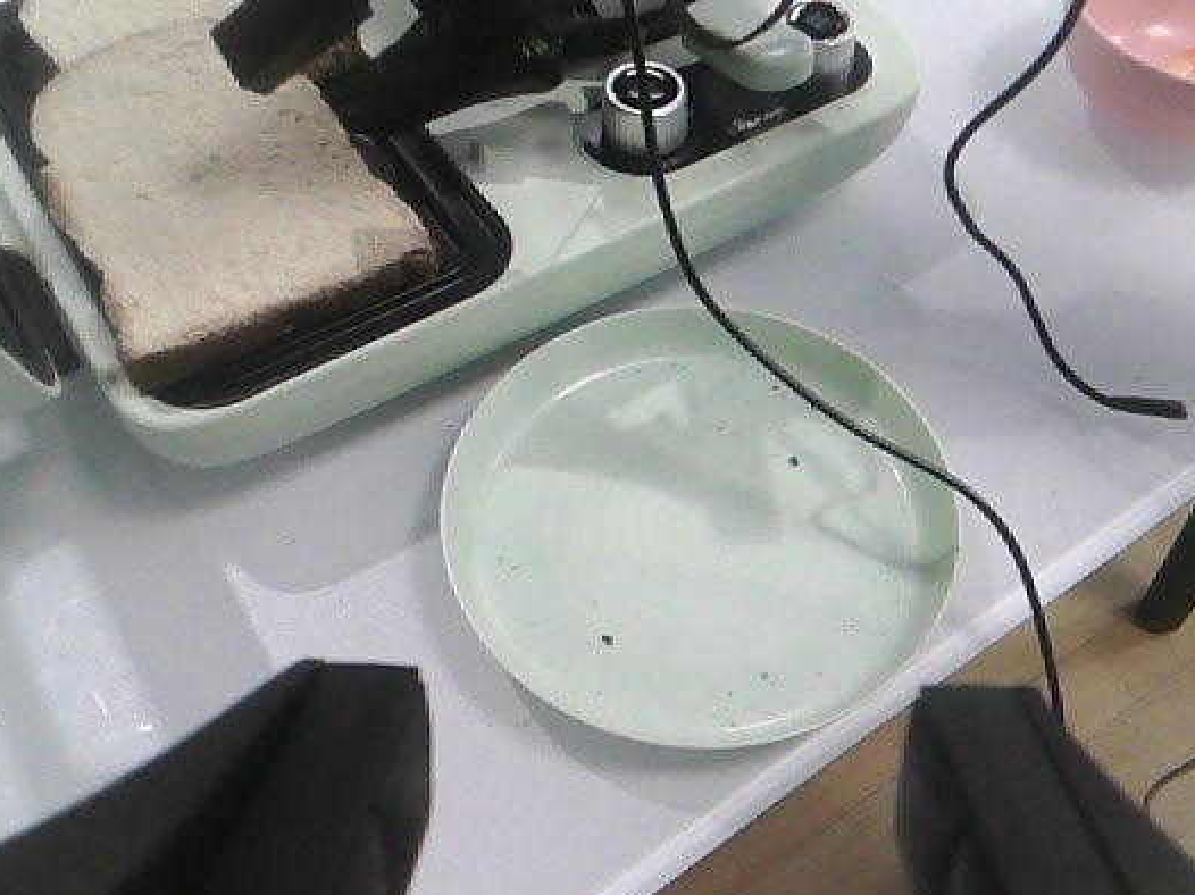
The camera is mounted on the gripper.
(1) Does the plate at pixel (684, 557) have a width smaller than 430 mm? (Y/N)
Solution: Y
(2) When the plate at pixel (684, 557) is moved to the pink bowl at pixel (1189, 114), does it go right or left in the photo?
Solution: right
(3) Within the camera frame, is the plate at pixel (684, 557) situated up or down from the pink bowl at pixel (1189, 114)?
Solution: down
